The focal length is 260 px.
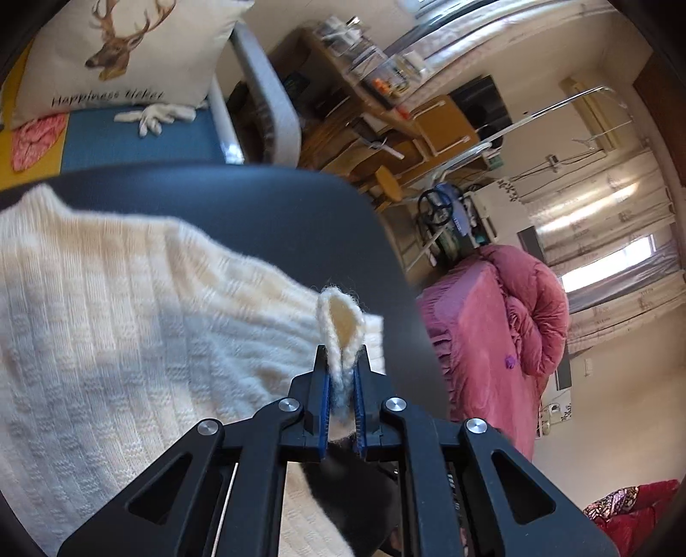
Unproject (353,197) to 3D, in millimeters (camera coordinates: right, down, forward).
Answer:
(23, -154, 443)

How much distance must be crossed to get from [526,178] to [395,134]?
1.911 metres

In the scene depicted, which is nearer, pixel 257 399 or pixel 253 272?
pixel 257 399

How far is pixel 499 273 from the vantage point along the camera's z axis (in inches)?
56.16

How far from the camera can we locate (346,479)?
0.233 metres

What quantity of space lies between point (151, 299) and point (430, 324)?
812 mm

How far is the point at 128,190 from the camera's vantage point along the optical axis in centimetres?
18.1

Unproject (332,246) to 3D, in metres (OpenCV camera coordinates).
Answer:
(-0.011, -0.053, 0.361)

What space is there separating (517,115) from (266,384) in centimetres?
289.2

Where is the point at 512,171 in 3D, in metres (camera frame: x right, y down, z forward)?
(1.714, -1.131, 2.021)

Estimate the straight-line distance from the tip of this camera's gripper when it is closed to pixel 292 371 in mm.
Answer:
118

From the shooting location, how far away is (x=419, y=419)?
6.8cm

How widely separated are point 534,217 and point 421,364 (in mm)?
2472

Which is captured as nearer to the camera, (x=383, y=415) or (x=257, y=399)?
(x=383, y=415)

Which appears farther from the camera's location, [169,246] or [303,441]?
[169,246]

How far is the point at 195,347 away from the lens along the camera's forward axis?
18.2 cm

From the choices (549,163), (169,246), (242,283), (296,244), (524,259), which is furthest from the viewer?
(549,163)

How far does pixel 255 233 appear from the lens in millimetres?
277

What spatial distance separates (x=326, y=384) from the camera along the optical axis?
0.303 ft

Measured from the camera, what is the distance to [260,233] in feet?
0.926

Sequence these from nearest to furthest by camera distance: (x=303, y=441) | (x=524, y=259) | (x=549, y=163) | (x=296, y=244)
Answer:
(x=303, y=441) → (x=296, y=244) → (x=524, y=259) → (x=549, y=163)

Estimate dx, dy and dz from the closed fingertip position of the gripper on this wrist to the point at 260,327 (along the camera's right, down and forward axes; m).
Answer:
(-0.072, 0.003, 0.098)

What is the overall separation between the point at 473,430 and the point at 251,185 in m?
0.322

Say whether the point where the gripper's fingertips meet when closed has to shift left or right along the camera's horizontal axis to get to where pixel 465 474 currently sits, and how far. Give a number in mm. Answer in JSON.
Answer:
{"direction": "right", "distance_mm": 35}

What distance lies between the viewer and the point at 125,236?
0.154 m

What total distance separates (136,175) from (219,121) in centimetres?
44.0

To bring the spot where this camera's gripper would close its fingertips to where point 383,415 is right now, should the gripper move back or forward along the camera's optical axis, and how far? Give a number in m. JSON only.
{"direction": "back", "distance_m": 0.057}
